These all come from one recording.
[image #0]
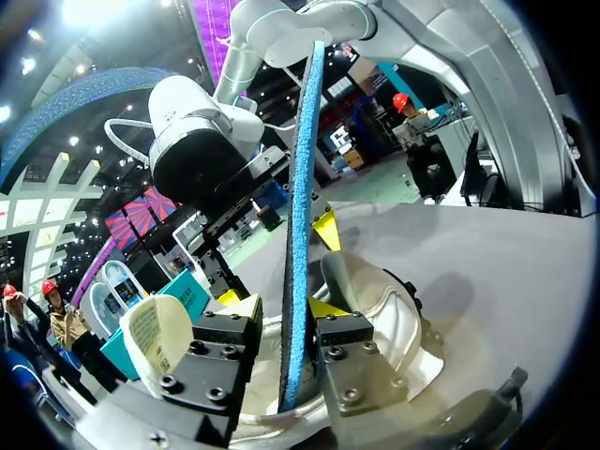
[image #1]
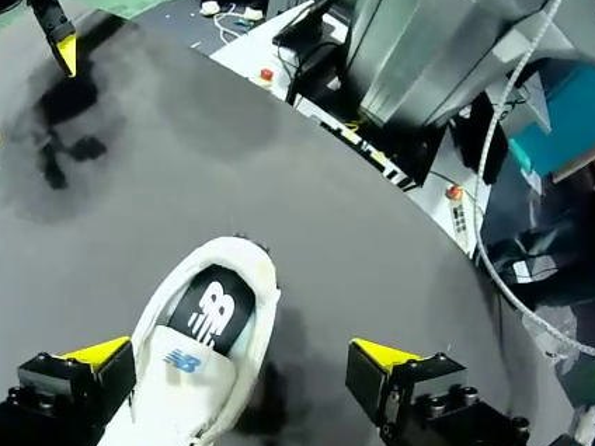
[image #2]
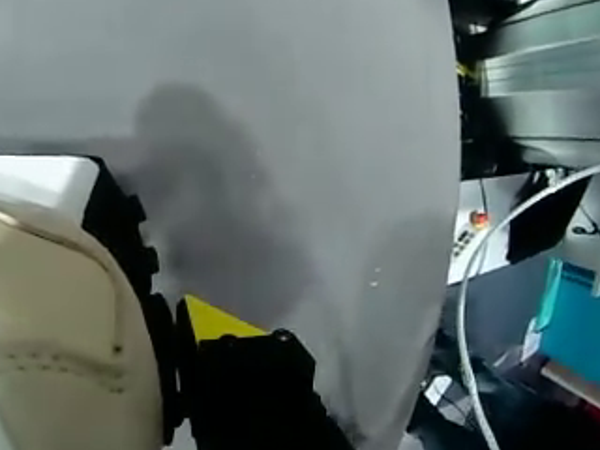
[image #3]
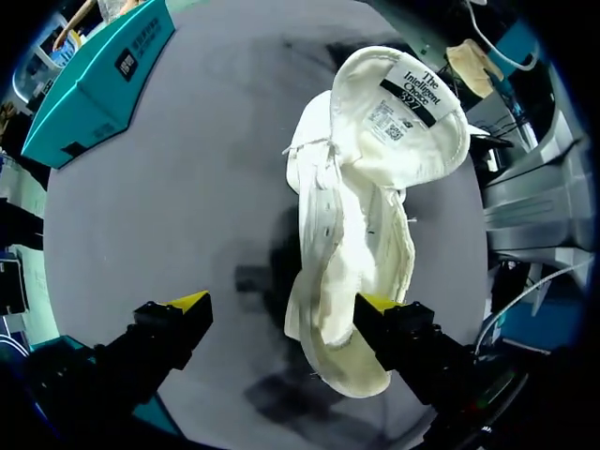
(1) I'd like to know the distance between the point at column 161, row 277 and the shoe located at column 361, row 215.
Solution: 0.242 metres
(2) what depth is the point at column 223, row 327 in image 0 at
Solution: 0.075 metres
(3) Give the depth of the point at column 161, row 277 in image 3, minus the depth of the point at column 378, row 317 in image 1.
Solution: -0.109 metres
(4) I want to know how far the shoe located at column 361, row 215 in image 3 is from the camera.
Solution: 0.193 metres
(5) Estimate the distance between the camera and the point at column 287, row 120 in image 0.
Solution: 5.777 metres
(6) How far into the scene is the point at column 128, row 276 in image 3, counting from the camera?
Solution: 0.196 metres
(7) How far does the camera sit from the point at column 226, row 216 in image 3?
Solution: 0.213 metres
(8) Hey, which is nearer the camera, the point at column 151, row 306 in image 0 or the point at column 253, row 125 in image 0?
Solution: The point at column 151, row 306 in image 0
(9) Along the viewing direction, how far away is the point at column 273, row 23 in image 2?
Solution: 0.332 metres
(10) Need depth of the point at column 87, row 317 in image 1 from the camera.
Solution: 0.231 metres
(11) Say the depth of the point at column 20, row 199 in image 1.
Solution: 0.241 metres
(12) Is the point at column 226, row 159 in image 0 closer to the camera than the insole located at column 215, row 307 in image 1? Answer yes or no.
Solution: Yes
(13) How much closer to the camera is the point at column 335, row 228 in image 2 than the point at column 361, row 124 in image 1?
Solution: 0.304 metres
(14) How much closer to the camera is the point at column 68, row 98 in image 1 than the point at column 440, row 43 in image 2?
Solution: 0.121 metres
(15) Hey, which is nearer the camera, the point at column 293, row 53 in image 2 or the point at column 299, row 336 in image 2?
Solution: The point at column 293, row 53 in image 2
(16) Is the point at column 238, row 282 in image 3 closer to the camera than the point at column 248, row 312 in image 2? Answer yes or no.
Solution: Yes
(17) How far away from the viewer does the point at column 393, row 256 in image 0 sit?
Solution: 0.252 metres
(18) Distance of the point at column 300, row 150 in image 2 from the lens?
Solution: 0.368 metres
